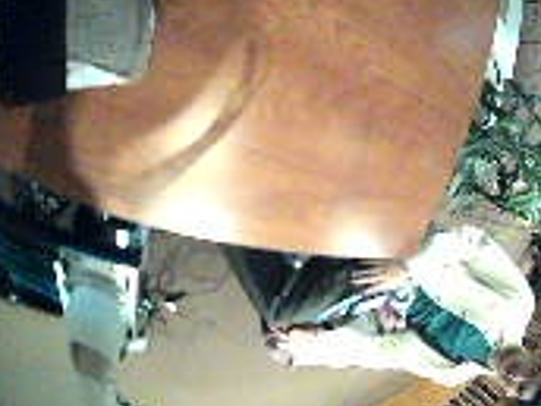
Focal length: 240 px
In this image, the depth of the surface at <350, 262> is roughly 28.1 inches.
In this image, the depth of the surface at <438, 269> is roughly 24.8 inches.
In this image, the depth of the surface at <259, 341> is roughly 64.3 inches.
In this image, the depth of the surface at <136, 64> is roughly 7.1 inches.
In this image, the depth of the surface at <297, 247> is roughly 13.0 inches.
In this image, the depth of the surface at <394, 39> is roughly 9.0 inches.
